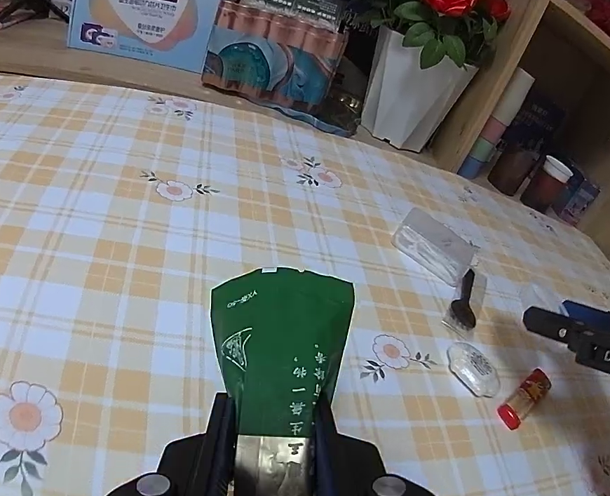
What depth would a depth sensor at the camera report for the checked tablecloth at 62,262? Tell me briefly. Close to 25.1cm.
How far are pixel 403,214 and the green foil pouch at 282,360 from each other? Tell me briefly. Roughly 38.1cm in a straight line.
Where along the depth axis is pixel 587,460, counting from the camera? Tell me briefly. 28.7cm or so.
